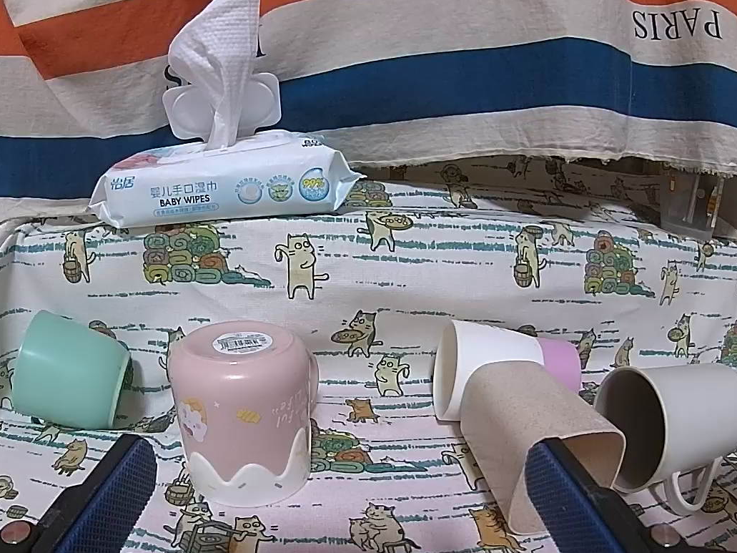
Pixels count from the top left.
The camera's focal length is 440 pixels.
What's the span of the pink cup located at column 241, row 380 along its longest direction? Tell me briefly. That's around 11.4 cm.
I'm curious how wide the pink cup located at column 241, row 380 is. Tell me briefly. 7.9 cm
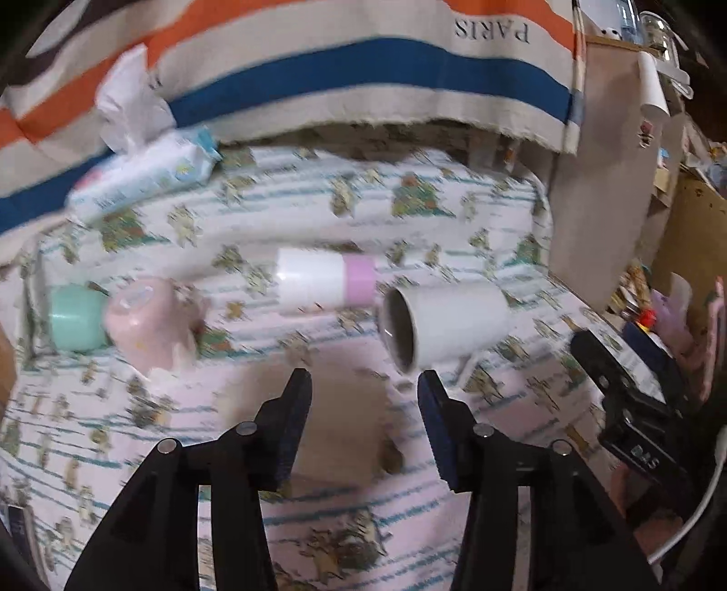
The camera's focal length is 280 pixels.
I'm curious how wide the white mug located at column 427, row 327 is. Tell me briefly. 6.9 cm
